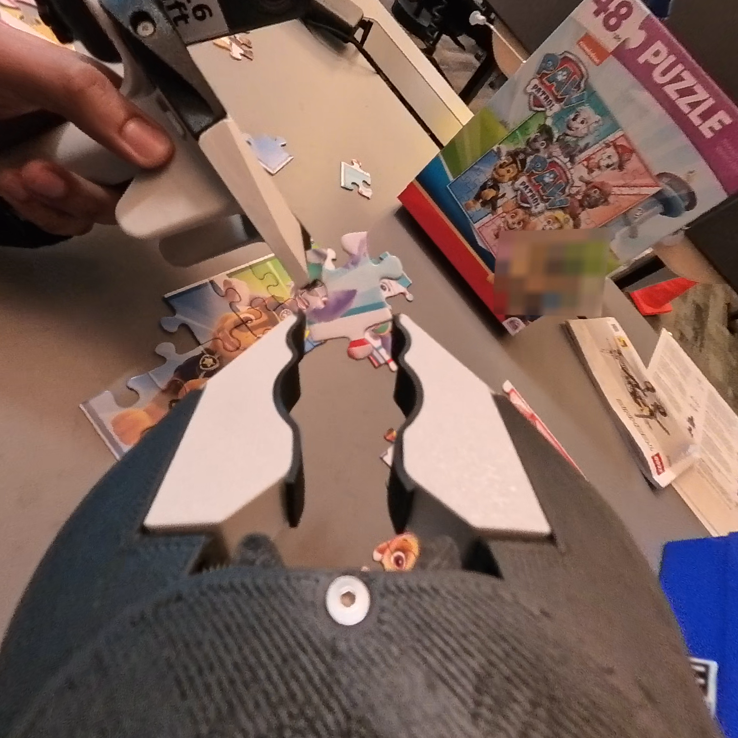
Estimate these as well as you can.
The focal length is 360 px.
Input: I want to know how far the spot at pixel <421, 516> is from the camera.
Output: Close to 0.074 metres.
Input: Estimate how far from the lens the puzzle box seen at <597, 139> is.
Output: 0.287 metres, roughly.
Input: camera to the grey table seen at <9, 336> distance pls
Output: 0.167 metres from the camera.
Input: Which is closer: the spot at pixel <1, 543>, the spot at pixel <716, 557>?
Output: The spot at pixel <1, 543> is closest.
